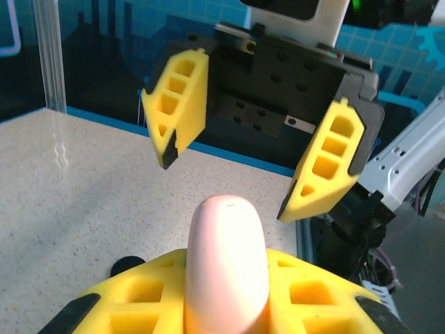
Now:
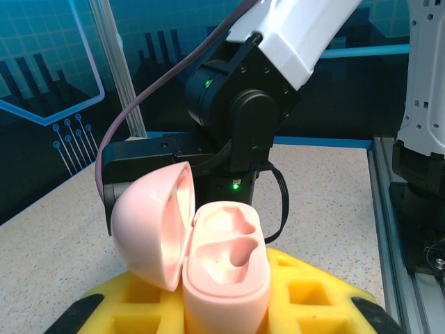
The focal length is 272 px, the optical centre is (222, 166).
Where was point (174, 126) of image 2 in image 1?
[103, 108]
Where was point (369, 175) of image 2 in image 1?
hidden
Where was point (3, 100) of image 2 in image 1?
out of view
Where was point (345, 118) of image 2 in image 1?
[280, 145]
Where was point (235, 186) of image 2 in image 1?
hidden
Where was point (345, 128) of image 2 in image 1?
[278, 154]
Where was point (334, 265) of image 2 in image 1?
hidden
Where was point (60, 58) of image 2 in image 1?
out of view
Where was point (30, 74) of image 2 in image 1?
out of view
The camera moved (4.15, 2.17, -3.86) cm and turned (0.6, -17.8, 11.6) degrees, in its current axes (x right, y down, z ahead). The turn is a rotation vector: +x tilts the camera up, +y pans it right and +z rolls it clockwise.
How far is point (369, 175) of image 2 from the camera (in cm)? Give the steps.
Same point in image 1: hidden, so can't triangulate
Depth ≈ 54.4 cm
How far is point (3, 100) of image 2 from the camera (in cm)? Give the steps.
Same point in image 1: out of view, so can't triangulate
Depth ≈ 57.4 cm
